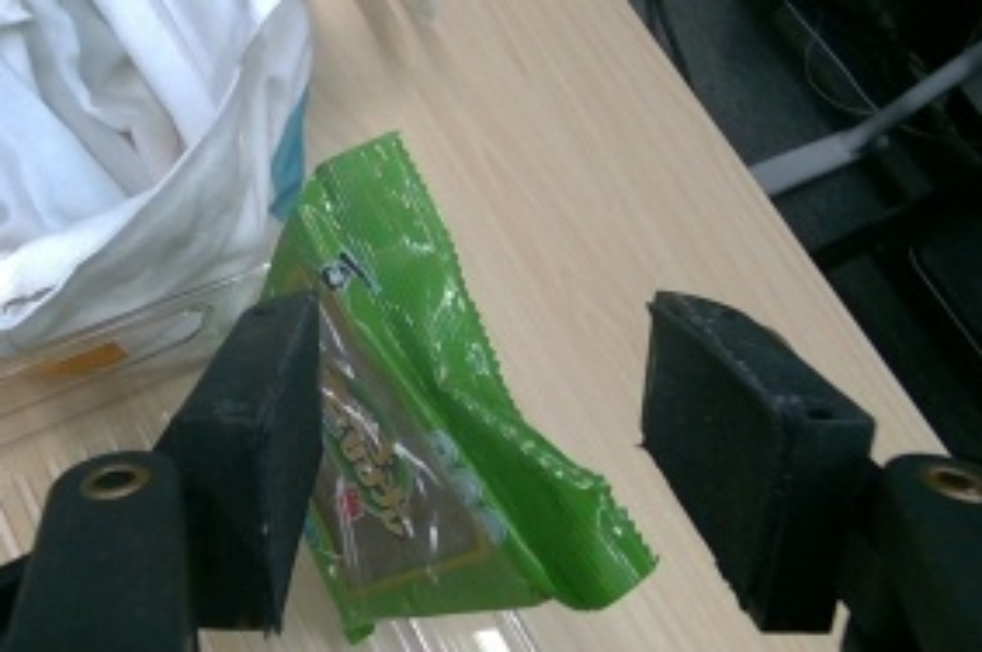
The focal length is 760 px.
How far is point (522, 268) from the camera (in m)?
0.366
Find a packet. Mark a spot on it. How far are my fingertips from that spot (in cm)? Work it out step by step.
Where the fingertips would meet: at (477, 359), depth ~ 11.2 cm
Packet: at (432, 390), depth ~ 16.7 cm
Forward = object depth - fingertip depth = 16.7 - 11.2 = 5.5 cm
Right of the fingertips ~ -0.6 cm
Down from the fingertips ~ 1.1 cm
Straight-line distance = sqrt(forward**2 + right**2 + down**2) = sqrt(5.5**2 + (-0.6)**2 + 1.1**2) = 5.6 cm
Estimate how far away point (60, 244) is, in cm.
21.8
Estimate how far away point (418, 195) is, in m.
0.178
